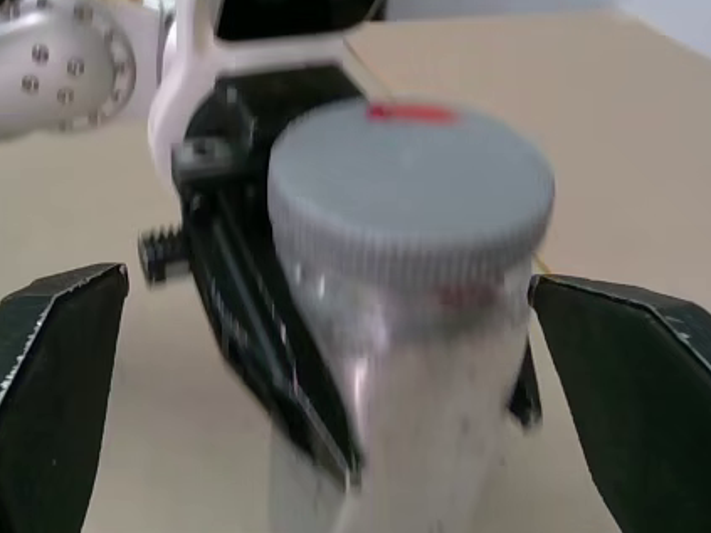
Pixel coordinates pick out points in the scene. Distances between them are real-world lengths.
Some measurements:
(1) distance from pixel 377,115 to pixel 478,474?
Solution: 77 mm or so.
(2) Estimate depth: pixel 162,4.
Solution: Approximately 209 mm.
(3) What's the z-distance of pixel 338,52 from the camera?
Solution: Approximately 173 mm.
